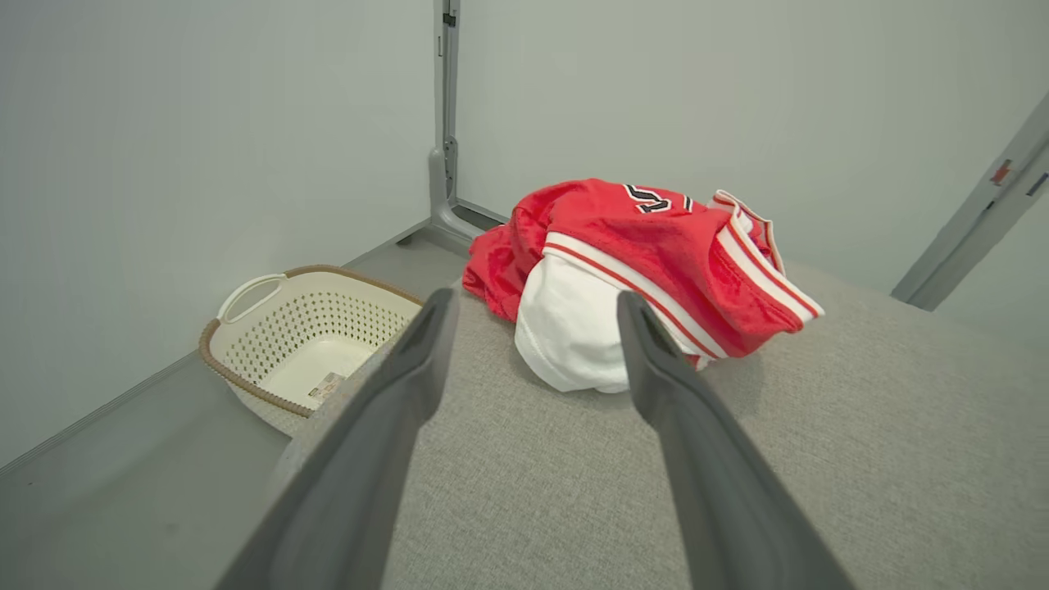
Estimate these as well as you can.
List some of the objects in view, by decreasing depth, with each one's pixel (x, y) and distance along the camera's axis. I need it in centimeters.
1. beige plastic laundry basket: [274, 339]; 63.6 cm
2. red and white jersey: [713, 274]; 23.8 cm

